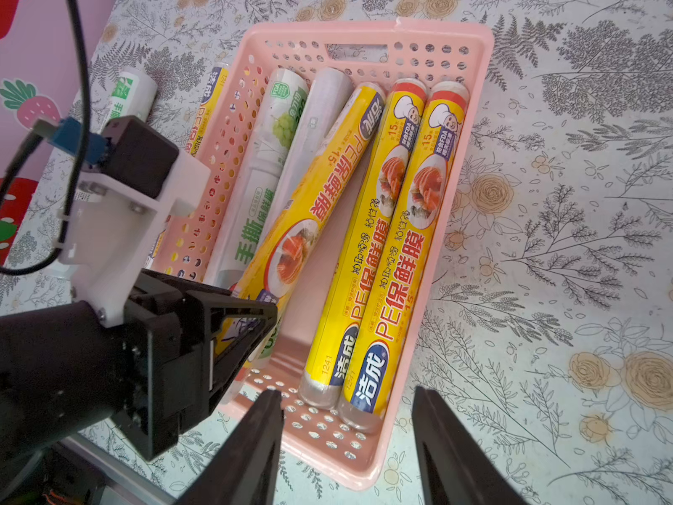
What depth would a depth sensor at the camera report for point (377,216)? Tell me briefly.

About 26.9 centimetres.

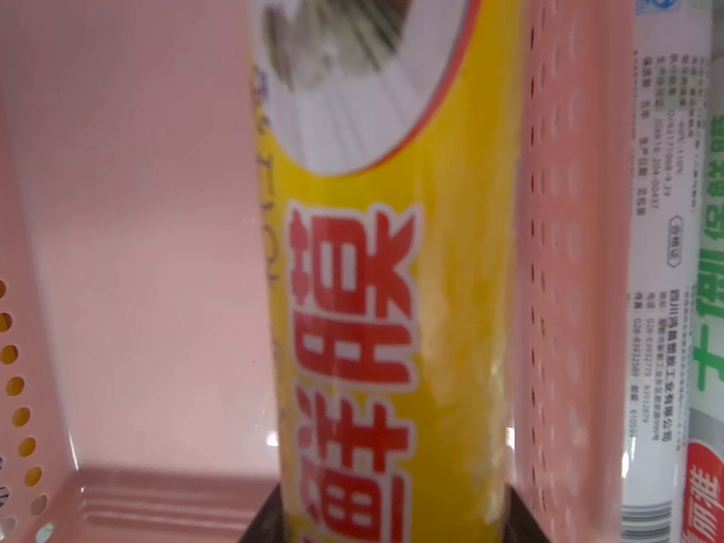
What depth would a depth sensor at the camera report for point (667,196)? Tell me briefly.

About 11.5 centimetres.

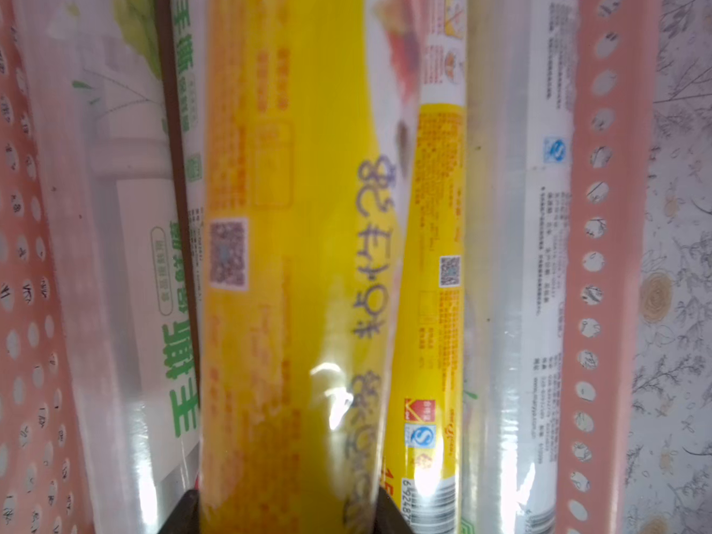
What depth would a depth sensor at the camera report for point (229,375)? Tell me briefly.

About 6.0 centimetres.

